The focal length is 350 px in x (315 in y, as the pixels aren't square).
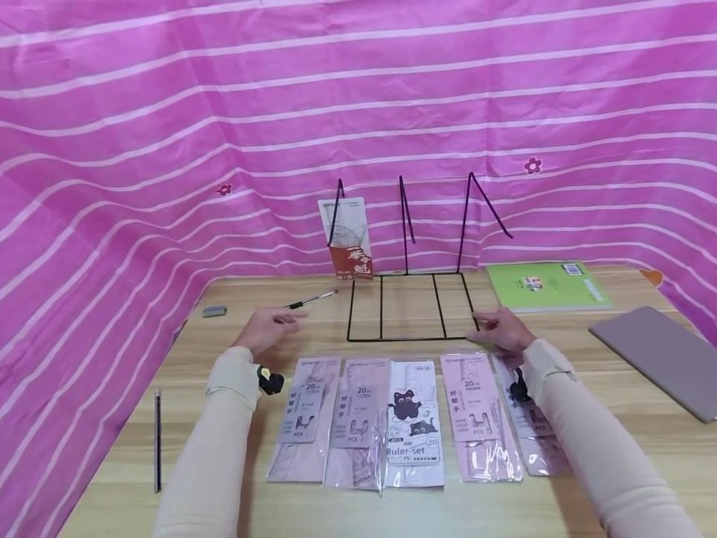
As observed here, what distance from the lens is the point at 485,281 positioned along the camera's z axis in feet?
2.523

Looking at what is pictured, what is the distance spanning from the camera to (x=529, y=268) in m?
0.779

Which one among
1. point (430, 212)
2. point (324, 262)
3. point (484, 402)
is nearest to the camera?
point (484, 402)

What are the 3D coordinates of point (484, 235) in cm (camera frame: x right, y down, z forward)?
(26.0, -7.6, 70.6)

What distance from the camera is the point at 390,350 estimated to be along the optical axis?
64.2cm

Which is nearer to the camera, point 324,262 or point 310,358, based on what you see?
point 310,358

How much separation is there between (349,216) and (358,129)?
164 mm

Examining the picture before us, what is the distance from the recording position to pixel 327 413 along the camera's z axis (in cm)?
54.9

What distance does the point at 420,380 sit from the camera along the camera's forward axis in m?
0.583

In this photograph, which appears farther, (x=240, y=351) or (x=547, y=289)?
(x=547, y=289)

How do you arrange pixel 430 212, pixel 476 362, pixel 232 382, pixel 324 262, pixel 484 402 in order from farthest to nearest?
pixel 324 262, pixel 430 212, pixel 476 362, pixel 484 402, pixel 232 382

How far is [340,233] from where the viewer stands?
2.180 feet

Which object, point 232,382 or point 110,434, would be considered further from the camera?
point 110,434

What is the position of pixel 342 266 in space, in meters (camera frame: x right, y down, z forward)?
(-0.032, -0.006, 0.719)

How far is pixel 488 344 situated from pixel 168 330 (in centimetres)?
61.5

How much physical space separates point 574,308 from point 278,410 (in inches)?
23.31

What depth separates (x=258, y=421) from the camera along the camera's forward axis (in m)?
0.554

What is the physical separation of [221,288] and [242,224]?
0.205m

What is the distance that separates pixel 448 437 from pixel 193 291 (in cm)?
61.9

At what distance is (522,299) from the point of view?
27.75 inches

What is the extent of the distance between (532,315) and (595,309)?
12.9 cm

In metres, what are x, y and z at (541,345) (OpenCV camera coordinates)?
(0.261, 0.120, 0.483)

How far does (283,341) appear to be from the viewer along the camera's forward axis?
688mm
